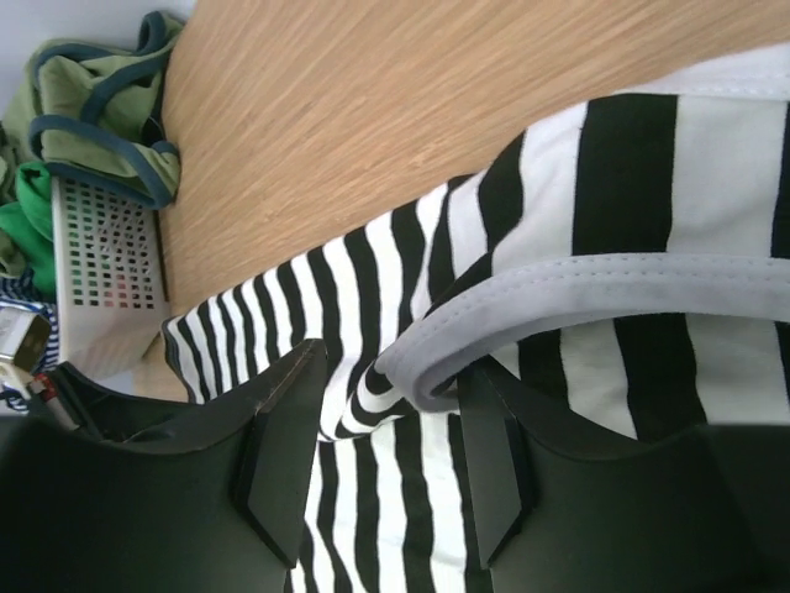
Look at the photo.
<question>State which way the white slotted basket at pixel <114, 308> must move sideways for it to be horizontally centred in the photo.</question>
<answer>right</answer>
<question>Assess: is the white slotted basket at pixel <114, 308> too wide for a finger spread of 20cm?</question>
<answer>No.</answer>
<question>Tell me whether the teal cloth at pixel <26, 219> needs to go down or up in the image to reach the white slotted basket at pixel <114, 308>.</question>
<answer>down</answer>
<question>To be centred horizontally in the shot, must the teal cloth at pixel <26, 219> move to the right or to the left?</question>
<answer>right</answer>
